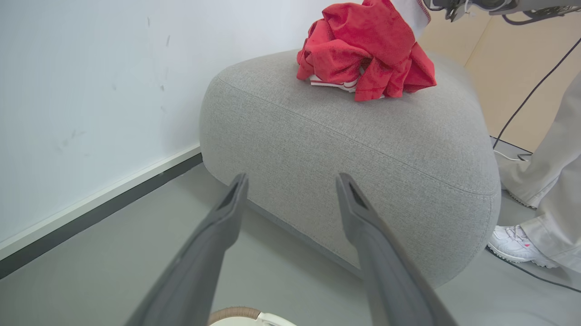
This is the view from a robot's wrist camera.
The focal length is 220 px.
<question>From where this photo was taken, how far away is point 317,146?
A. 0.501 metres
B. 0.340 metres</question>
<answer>B.</answer>
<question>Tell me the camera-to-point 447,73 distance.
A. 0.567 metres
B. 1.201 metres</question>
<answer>A.</answer>
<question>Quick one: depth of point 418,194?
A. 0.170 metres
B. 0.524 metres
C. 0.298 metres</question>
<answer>C.</answer>
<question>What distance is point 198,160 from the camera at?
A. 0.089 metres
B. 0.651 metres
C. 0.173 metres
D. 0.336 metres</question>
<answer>B.</answer>
